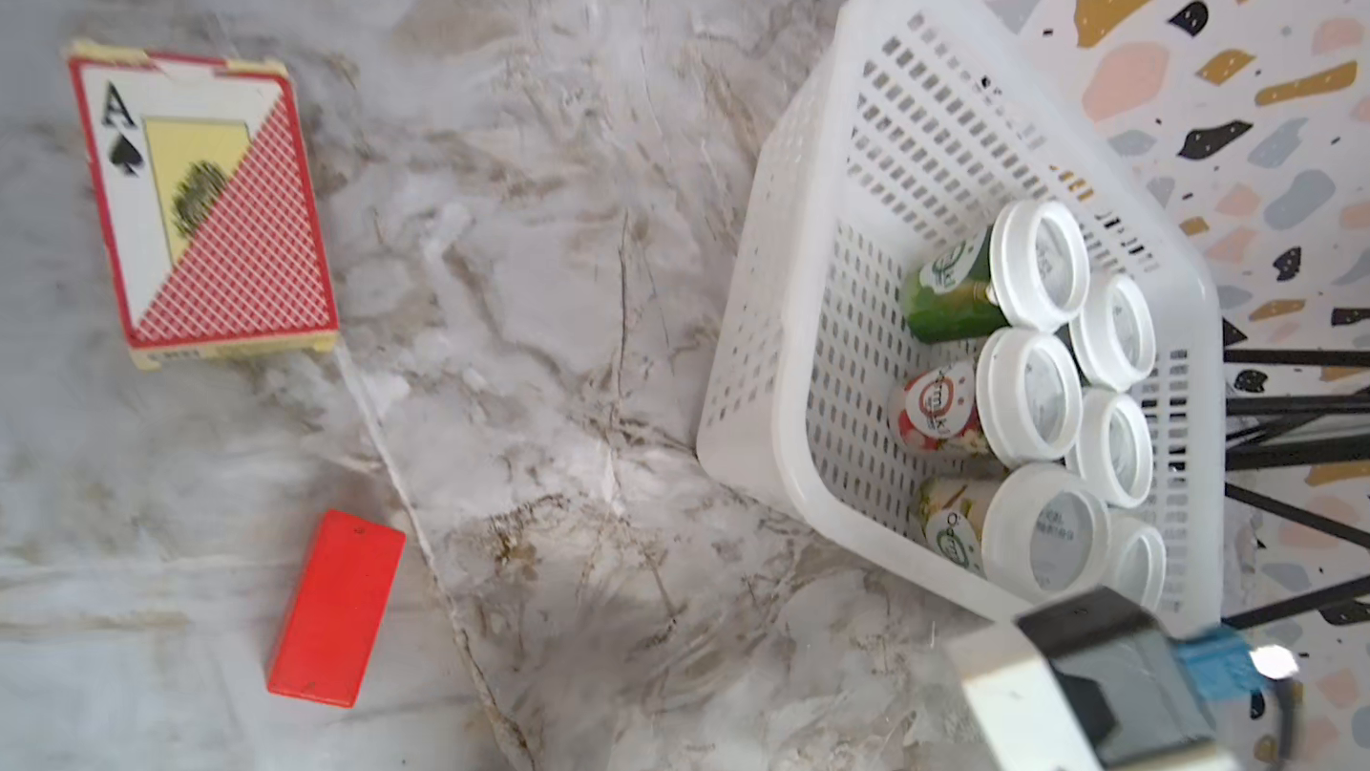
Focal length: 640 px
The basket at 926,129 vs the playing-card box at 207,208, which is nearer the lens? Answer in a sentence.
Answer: Checking the basket at 926,129 against the playing-card box at 207,208, the one with less depth is the playing-card box.
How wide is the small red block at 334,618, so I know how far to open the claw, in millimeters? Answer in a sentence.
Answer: The small red block at 334,618 has a width of 28 millimeters.
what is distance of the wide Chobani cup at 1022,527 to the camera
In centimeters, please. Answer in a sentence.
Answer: Looking through the camera, the wide Chobani cup at 1022,527 is about 31.2 centimeters away.
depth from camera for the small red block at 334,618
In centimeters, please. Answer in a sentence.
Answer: From the lens, the small red block at 334,618 is about 21.2 centimeters away.
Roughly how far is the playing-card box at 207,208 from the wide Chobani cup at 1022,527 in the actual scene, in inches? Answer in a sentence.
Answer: The straight-line distance between the playing-card box at 207,208 and the wide Chobani cup at 1022,527 is 14.5 inches.
